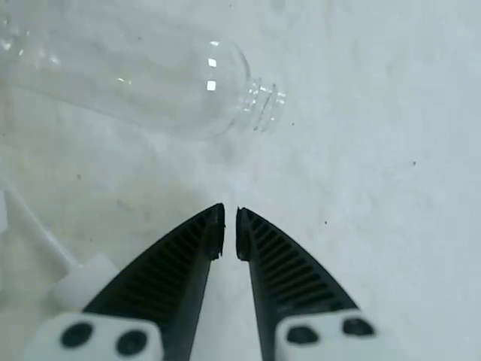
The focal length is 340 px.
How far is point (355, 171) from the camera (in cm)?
16.3
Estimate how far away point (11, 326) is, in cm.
13.7
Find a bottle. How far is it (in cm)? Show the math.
Location: (154, 71)
Endpoints: (124, 119), (156, 16)
Span in pixels = √((156 - 124)² + (119 - 16)²) = 108 px
Physical span ≈ 5.2 cm
Distance from the camera = focal length · physical span / span in pixels = 340 · 5.2 / 108 = 16.4 cm
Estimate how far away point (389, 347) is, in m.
0.07
